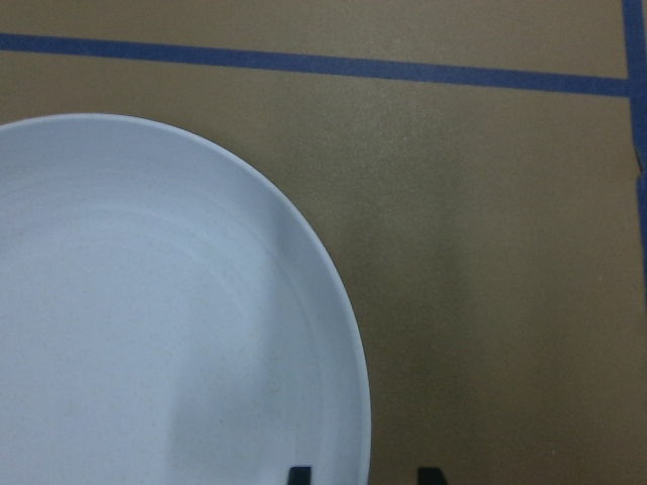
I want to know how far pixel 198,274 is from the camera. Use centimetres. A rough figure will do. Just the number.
19
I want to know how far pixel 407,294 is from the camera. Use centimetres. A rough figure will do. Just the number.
19
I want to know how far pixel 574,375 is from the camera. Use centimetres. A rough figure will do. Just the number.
18
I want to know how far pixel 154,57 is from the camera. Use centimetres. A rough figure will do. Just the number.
23
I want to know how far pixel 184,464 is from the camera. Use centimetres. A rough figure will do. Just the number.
17
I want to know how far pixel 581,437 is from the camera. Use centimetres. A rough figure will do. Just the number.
18
